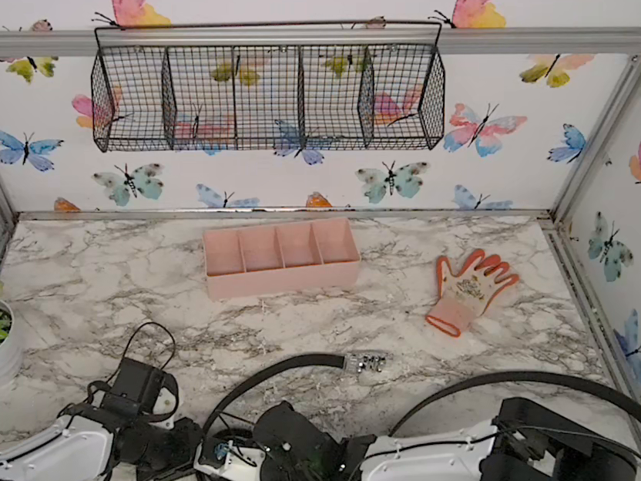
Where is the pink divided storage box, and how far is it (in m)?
(289, 255), 1.165 m
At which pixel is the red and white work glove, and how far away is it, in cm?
(463, 295), 108.9 cm
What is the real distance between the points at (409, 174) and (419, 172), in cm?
2.1
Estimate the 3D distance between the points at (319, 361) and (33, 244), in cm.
62.6
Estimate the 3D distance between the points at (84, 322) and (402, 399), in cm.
57.9
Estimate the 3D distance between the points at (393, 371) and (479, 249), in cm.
35.2
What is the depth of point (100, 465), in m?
0.629
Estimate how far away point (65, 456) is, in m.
0.563
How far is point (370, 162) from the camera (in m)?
1.206
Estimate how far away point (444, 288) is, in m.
1.095
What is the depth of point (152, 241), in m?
1.193
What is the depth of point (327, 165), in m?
1.205
